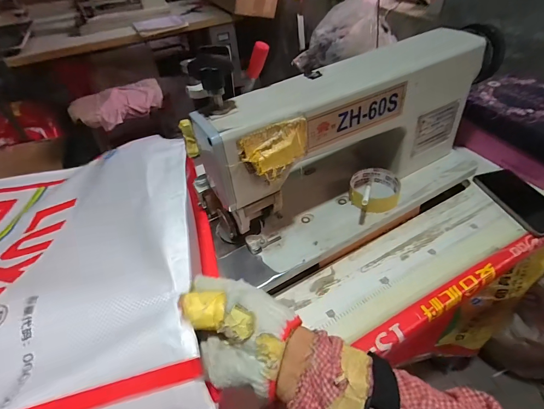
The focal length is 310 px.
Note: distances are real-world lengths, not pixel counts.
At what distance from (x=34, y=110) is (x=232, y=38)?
1.220m

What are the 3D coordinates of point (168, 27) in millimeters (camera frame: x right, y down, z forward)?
(-561, -961, 1706)

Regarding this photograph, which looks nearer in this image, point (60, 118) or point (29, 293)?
point (29, 293)

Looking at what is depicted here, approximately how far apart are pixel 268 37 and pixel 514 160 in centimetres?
189.7

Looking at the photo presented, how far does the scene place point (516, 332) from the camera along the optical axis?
81.5 cm

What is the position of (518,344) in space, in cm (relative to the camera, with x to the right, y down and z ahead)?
(66.0, 37.3, 84.1)

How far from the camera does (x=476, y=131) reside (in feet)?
2.196

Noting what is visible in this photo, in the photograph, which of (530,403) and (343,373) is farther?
(530,403)

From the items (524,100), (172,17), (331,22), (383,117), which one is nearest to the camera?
(383,117)

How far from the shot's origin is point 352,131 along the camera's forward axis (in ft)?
1.430

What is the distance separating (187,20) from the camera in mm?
1753

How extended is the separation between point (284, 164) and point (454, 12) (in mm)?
1192

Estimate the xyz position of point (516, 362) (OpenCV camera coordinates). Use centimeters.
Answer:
(75.1, 48.4, 96.1)

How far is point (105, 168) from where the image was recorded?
524 mm

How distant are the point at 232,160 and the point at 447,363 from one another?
1.117m

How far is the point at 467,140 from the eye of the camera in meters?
0.695

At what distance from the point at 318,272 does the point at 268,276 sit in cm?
9.9

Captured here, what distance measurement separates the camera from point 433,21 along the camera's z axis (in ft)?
4.075

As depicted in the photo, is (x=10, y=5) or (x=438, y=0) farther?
(x=10, y=5)

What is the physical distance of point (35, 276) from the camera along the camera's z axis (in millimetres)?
324

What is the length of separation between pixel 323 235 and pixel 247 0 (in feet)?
5.553

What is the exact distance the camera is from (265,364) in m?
0.240

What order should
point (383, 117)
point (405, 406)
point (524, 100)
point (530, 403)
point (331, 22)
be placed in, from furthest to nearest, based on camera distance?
point (331, 22) > point (530, 403) > point (524, 100) > point (383, 117) > point (405, 406)
